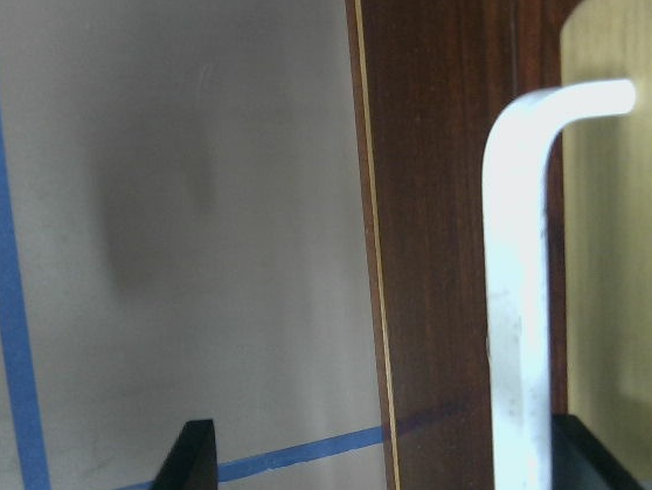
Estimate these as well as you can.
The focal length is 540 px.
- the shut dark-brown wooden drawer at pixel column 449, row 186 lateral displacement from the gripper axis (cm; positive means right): 2.9
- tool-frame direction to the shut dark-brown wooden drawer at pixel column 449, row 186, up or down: up
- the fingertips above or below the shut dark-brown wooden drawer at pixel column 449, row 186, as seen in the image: below
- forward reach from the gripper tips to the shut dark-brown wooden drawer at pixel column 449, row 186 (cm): 4.9
